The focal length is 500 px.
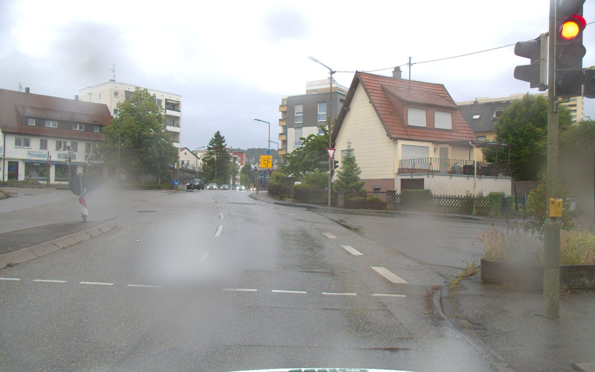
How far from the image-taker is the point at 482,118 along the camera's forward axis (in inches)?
2186

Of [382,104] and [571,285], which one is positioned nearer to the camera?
[571,285]

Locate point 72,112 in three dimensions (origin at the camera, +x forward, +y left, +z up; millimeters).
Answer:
(77480, 35637, 10424)

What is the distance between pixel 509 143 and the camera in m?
33.7

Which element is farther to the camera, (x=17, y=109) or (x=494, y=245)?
(x=17, y=109)

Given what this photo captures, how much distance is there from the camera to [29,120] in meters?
70.3

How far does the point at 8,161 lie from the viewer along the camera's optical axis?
67622 millimetres

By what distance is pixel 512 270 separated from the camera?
22.9ft

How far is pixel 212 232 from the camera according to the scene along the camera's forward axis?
1415 centimetres

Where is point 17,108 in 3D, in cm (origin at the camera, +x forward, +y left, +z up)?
(7114, 4055, 1015)

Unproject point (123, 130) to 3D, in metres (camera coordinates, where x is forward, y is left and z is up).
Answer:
(68.68, 24.52, 6.94)

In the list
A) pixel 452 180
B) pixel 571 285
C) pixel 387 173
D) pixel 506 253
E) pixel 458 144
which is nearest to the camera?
pixel 571 285

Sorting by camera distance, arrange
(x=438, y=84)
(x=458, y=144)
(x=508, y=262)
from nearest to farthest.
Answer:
(x=508, y=262) → (x=458, y=144) → (x=438, y=84)

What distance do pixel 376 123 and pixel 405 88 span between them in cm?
427

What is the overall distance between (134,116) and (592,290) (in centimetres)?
7222

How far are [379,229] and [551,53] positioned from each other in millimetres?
11057

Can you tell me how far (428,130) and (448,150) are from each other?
196 cm

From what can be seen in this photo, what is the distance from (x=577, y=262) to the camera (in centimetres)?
681

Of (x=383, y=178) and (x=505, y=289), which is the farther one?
(x=383, y=178)

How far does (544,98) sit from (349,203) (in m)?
20.4

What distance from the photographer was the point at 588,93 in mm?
5226

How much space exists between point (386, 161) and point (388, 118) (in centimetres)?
278

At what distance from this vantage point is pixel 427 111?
35.0m
